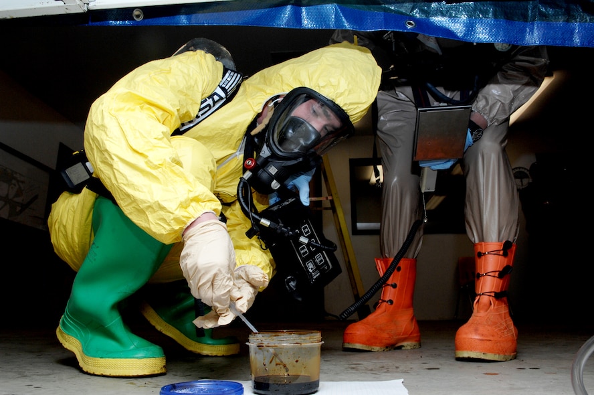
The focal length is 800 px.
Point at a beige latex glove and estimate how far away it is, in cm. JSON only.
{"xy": [210, 266], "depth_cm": 153.5}
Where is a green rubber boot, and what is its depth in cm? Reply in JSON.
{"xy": [104, 295], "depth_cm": 175.8}
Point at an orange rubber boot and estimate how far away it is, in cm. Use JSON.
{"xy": [490, 308], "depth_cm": 194.5}
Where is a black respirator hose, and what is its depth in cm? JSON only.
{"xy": [385, 274], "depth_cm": 214.0}
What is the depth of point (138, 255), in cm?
173.7
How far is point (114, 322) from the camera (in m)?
1.758
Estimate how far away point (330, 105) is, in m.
1.844
